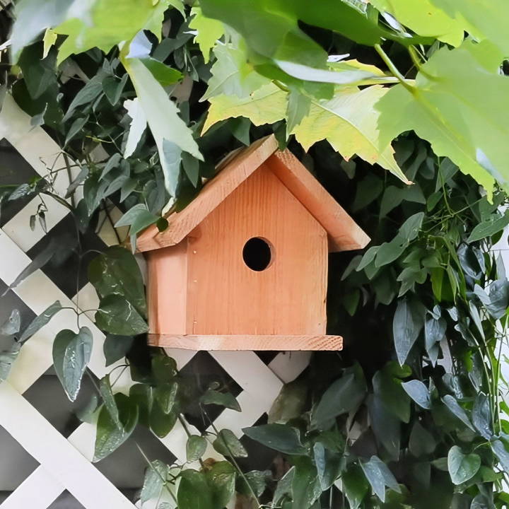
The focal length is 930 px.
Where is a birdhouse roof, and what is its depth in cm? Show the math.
Pixel: (237, 175)
Edges: (139, 237), (330, 196)
Span in the image = sqrt((330 - 139)^2 + (237 - 196)^2) = 195 px
Physical span: about 21.7 cm
Depth = focal length * physical span / span in the image = 930 * 21.7 / 195 = 103.5 cm
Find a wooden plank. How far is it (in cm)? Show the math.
Pixel: (246, 341)
Edges: (148, 341), (342, 343)
Span in the image = sqrt((342 - 148)^2 + (343 - 341)^2) = 194 px
Physical span: about 21.4 cm
Depth = focal length * physical span / span in the image = 930 * 21.4 / 194 = 102.6 cm
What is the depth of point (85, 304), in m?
1.219
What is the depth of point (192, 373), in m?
1.265
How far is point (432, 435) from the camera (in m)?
1.210
